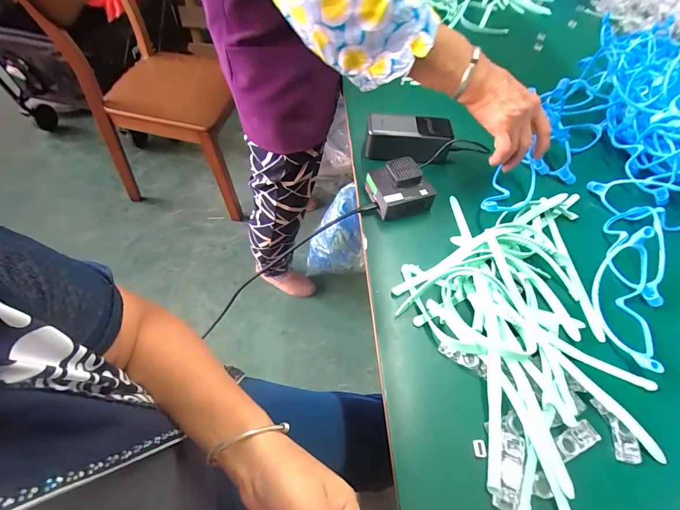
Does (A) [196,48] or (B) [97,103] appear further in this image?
(A) [196,48]

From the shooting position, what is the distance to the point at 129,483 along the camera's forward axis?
0.247m

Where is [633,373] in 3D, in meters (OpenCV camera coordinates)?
(0.325, 0.131, 0.367)

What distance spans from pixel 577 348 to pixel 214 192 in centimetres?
134.6

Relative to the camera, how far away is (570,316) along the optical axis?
400 millimetres

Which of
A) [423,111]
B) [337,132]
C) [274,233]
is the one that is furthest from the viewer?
[337,132]

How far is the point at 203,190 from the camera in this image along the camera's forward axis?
4.663 ft

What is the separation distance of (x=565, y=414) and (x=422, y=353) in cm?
14.6

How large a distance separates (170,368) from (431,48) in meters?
0.432

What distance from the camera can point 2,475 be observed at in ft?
0.521

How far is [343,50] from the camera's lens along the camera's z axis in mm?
393

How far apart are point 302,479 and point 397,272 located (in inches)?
9.80

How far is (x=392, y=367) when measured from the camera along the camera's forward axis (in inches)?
13.88

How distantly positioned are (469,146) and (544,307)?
0.264 m

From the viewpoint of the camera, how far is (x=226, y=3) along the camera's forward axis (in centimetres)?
52.6

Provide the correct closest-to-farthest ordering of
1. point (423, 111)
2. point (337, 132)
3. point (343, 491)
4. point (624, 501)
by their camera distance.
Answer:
point (343, 491)
point (624, 501)
point (423, 111)
point (337, 132)

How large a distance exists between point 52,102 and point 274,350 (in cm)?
152.0

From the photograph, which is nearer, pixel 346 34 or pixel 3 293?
pixel 3 293

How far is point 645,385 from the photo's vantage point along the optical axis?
0.359m

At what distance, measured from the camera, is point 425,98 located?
0.469m

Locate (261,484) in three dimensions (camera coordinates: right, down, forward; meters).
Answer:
(-0.057, 0.167, 0.241)

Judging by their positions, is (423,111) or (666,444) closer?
(666,444)

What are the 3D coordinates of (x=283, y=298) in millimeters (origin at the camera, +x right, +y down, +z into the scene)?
(-201, 154, 1182)
